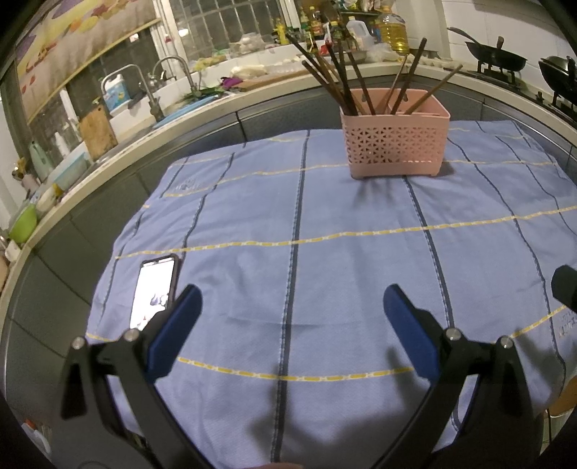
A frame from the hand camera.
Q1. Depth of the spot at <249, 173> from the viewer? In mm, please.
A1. 398

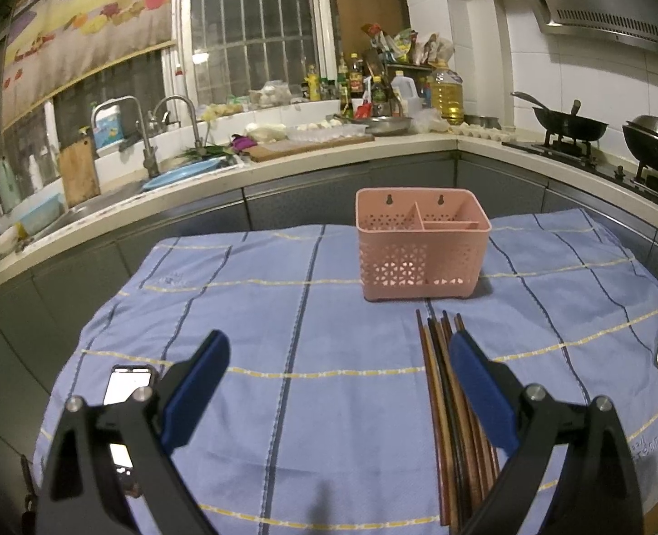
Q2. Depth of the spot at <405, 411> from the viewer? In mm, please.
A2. 232

